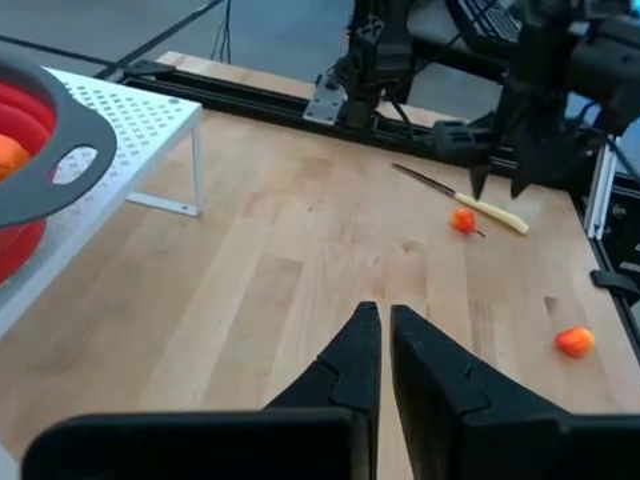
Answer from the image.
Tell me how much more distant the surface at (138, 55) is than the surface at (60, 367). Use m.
Roughly 2.393 m
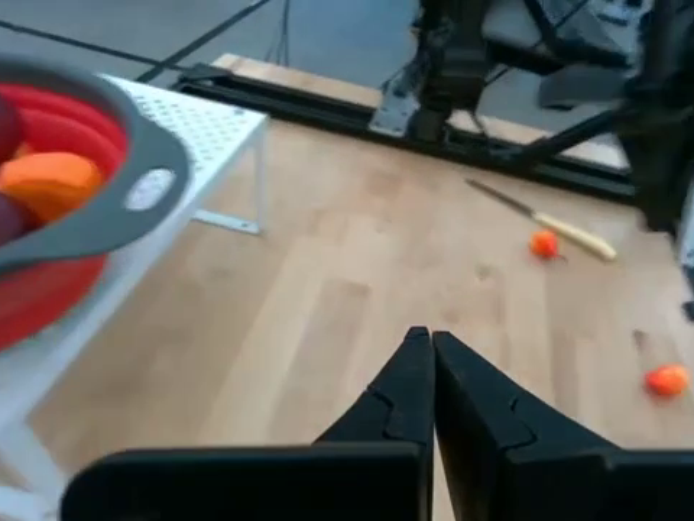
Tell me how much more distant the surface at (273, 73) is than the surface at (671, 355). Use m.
Roughly 0.354 m
